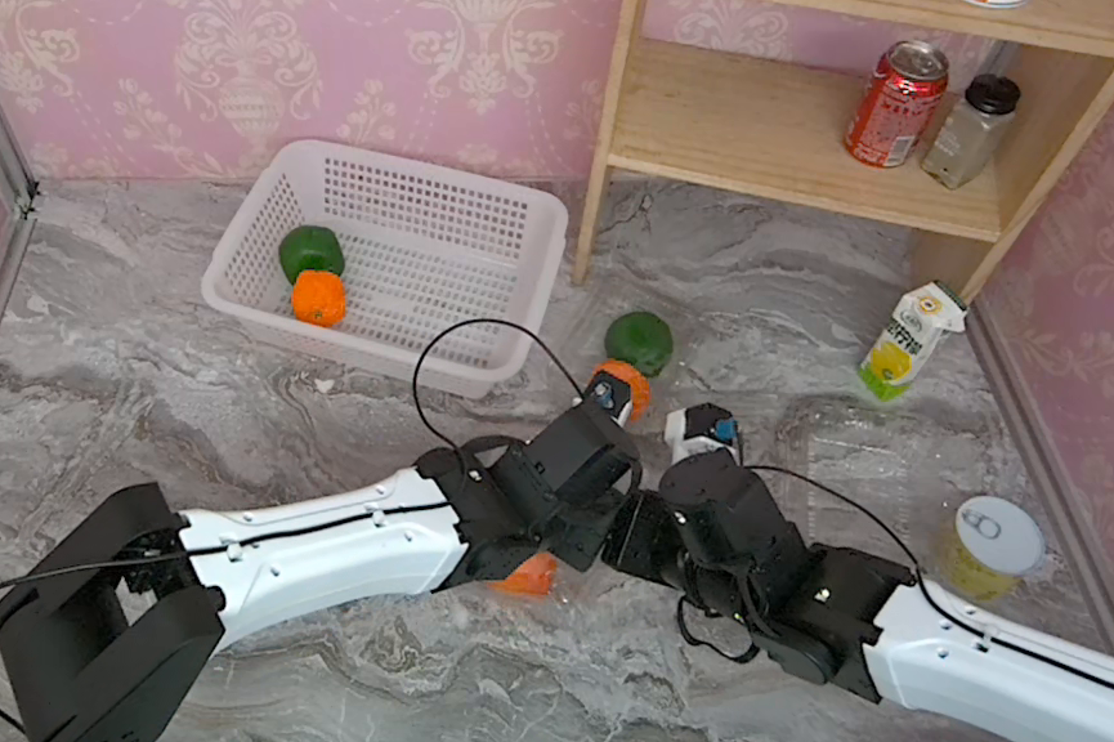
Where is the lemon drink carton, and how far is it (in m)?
(896, 352), 0.974 m
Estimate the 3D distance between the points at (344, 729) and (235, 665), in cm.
11.5
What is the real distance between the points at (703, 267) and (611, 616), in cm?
45.1
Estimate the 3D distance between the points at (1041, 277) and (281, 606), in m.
0.969
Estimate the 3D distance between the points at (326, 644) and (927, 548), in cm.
57.8
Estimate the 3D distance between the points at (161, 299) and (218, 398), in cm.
15.8
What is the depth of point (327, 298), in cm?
104.8
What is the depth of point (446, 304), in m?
1.105
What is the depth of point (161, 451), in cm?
99.2
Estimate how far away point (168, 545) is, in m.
0.485
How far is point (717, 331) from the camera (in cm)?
108.6
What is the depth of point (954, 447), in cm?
99.5
